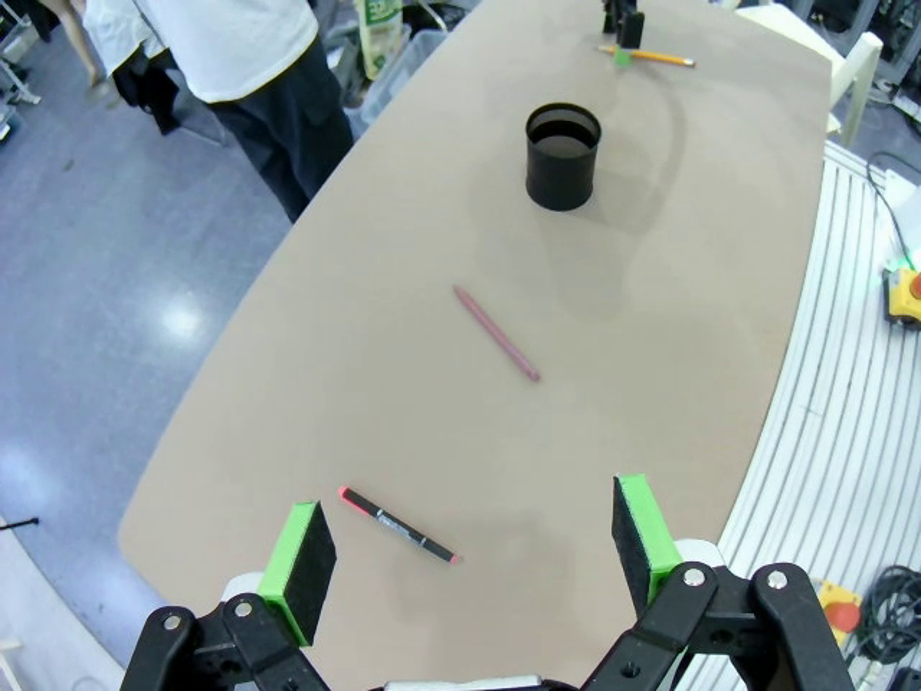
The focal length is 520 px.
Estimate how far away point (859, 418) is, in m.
0.60
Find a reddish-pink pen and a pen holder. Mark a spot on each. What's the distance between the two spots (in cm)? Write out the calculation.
Reddish-pink pen: at (462, 294), depth ≈ 57.9 cm
Pen holder: at (564, 133), depth ≈ 55.3 cm
Difference in the image plane ≈ 22.0 cm
Depth difference = 57.9 − 55.3 = 2.6 cm
Distance = √(difference in the image plane² + depth difference²) = √(22.0² + 2.6²) = 22.2 cm
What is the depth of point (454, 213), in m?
0.62
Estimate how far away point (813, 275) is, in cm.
67.4
